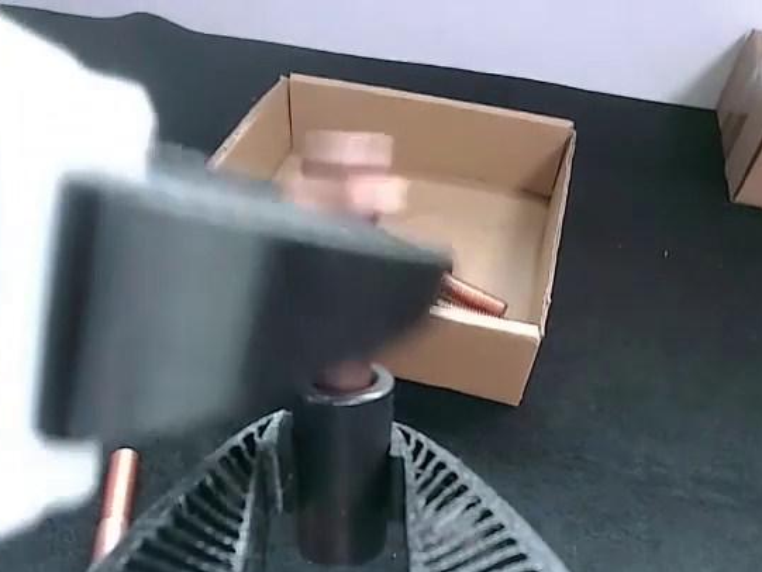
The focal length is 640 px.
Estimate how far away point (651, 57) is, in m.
0.377
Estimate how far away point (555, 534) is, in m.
0.206
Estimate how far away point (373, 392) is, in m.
0.111
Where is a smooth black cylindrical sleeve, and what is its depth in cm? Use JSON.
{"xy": [341, 493], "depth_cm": 11.7}
